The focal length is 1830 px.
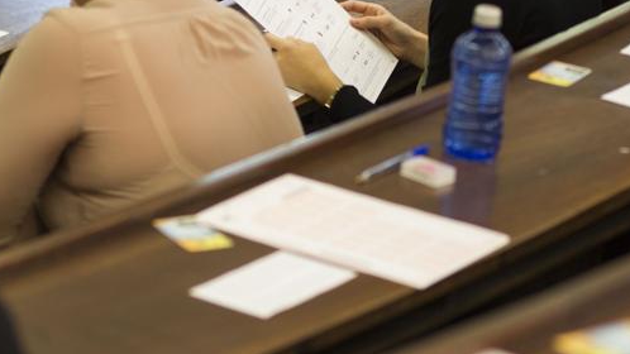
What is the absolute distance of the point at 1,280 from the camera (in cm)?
230

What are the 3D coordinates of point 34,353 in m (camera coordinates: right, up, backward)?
(-0.32, -0.20, -2.13)

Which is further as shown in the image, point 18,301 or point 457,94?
point 457,94

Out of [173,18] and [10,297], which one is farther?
[173,18]

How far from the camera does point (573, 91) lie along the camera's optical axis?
10.0 ft

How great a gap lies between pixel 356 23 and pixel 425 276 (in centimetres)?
141

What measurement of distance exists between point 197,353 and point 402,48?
5.40 feet

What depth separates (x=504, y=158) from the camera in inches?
108

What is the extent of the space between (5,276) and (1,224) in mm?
403

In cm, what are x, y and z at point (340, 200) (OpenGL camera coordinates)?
(4, -3, -256)

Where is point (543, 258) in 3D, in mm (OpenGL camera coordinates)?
(319, -114, -2545)

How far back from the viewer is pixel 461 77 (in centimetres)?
281

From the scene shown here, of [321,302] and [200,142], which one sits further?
[200,142]

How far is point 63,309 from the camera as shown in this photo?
224 cm

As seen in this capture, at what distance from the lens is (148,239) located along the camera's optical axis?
7.98 ft

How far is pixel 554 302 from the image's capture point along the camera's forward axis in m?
1.84

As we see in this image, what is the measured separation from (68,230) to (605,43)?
127 centimetres

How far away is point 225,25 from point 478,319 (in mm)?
584

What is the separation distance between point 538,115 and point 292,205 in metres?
0.58

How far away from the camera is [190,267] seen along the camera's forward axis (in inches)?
92.5

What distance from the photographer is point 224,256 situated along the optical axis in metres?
2.38
